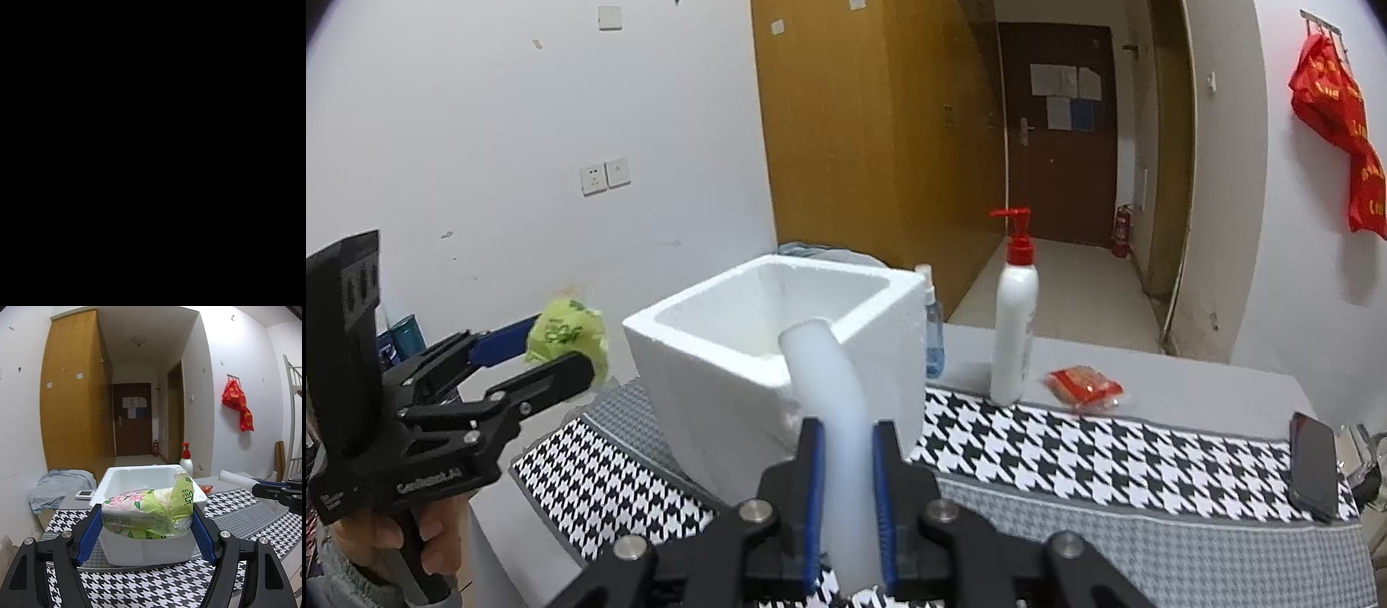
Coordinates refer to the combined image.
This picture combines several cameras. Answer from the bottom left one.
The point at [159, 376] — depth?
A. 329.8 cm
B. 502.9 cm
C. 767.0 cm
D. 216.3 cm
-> A
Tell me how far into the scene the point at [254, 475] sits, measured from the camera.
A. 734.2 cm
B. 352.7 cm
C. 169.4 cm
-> C
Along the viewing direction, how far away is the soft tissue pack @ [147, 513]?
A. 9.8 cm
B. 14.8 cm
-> A
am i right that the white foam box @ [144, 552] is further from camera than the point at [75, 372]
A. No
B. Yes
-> A
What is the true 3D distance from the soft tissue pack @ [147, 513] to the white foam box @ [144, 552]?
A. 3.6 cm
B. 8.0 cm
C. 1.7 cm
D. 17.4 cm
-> D
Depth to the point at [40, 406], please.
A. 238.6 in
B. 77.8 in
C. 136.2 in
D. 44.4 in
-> D
